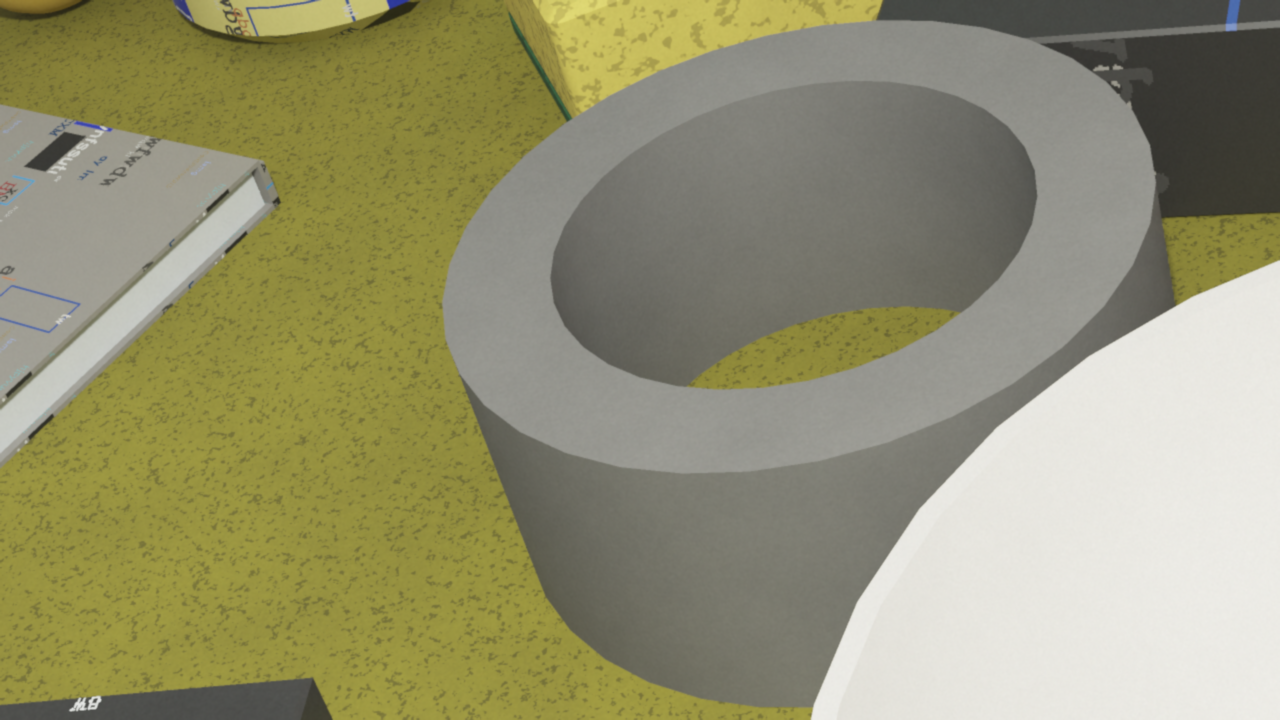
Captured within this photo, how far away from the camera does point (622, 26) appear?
49.1 cm

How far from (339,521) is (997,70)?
5.33 inches

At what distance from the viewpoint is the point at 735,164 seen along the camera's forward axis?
43.3 cm

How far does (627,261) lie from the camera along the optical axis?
1.408ft

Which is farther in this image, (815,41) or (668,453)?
(815,41)

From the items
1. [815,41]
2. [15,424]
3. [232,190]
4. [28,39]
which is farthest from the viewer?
[28,39]

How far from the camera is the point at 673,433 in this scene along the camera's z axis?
36.5 cm

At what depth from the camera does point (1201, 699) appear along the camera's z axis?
0.34m

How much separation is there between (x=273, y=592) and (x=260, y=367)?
2.52 inches

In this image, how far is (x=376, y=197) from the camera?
0.52 meters

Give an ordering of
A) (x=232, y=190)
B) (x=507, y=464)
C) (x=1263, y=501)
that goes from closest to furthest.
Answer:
(x=1263, y=501), (x=507, y=464), (x=232, y=190)

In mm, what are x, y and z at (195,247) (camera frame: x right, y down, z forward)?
(-88, -22, 514)

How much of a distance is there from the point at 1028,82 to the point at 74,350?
0.637 ft

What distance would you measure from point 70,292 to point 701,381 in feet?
0.43

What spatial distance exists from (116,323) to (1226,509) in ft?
0.79

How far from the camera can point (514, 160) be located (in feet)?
1.70

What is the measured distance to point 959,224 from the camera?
1.417 feet

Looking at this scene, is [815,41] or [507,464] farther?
[815,41]

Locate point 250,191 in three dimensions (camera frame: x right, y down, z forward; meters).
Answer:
(-0.079, -0.034, 0.524)

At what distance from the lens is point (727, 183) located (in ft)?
1.43

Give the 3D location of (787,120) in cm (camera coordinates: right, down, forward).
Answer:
(2.4, -4.0, 42.9)

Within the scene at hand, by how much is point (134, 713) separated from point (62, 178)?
213 mm

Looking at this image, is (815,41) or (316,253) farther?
(316,253)
